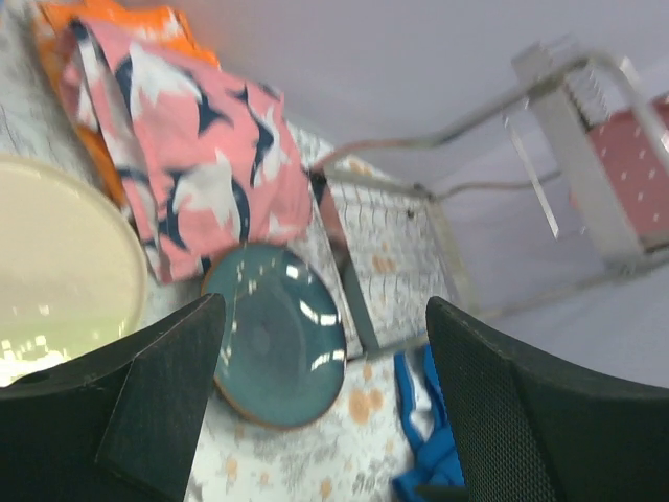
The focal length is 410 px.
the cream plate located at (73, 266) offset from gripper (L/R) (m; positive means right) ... -0.214
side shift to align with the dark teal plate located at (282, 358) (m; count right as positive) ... -0.050
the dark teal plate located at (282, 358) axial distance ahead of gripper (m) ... 0.129
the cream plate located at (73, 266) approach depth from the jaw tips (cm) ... 13.1
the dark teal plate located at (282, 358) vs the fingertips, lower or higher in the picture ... lower
